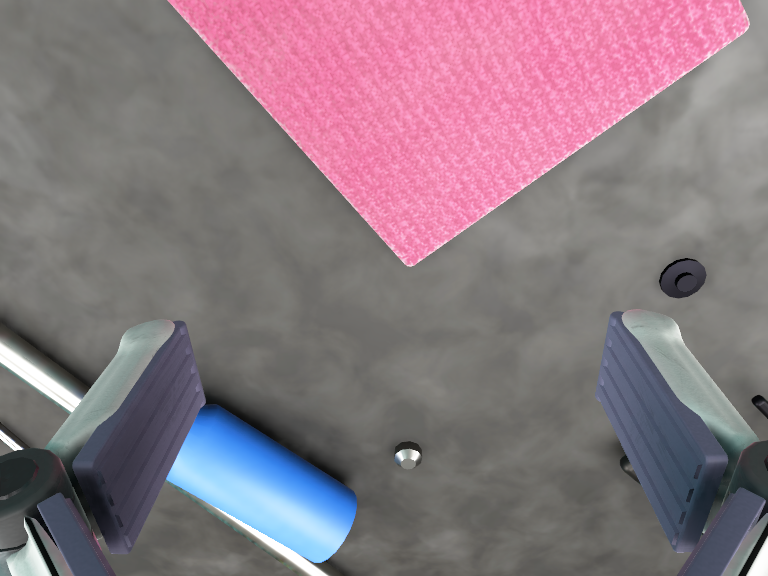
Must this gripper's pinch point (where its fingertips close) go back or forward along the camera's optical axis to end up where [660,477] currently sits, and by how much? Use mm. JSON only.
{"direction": "back", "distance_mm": 32}

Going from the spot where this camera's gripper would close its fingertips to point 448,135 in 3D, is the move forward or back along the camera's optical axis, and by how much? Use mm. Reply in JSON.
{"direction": "forward", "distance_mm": 175}

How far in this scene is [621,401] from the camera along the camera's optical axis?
0.12 metres

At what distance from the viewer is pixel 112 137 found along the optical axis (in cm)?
32.6

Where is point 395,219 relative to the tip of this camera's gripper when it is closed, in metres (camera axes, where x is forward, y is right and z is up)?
(0.201, 0.004, 0.057)

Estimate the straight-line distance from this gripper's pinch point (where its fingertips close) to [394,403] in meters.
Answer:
0.29

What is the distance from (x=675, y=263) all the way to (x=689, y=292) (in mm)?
25

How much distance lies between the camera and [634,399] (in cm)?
11.4

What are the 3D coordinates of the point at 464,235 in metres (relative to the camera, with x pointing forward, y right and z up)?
(0.351, 0.050, 0.033)

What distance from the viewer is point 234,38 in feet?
0.95

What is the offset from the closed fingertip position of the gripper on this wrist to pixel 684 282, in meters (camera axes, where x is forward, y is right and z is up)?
(0.219, 0.186, 0.020)

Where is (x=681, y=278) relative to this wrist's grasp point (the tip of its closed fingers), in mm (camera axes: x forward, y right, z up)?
(218, 183, 22)

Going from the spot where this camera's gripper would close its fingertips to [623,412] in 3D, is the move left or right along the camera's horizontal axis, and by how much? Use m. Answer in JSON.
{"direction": "right", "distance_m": 0.048}

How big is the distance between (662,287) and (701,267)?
25mm

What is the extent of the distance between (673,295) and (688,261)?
0.082 ft

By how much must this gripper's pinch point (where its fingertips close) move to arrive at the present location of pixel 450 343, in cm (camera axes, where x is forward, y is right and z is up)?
(25.7, 4.3, -2.2)

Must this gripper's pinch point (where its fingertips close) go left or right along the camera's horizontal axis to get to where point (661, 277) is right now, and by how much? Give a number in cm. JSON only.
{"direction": "right", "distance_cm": 17.4}

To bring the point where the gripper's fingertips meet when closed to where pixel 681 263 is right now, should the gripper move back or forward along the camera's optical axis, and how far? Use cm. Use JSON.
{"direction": "forward", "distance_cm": 21.8}

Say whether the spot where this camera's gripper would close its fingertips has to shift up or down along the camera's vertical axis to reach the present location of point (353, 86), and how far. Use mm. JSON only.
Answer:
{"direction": "up", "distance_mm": 123}

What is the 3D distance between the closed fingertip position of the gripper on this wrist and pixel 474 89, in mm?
208
